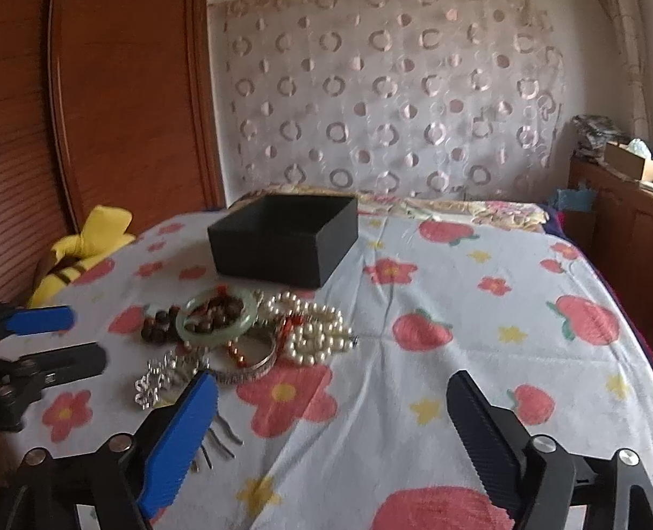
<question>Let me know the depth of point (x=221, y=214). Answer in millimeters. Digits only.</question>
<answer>563</answer>
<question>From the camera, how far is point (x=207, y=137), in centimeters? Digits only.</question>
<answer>136.4</answer>
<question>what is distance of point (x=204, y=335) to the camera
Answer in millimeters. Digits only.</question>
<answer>233</answer>
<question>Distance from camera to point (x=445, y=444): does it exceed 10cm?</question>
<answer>Yes.</answer>
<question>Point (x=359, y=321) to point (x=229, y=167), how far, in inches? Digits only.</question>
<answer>93.5</answer>
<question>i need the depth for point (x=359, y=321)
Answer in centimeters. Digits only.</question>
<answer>26.9</answer>
